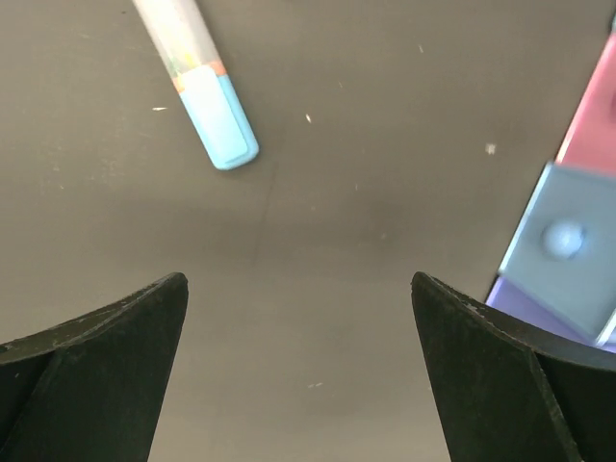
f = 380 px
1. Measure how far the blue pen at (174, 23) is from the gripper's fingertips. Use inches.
4.8in
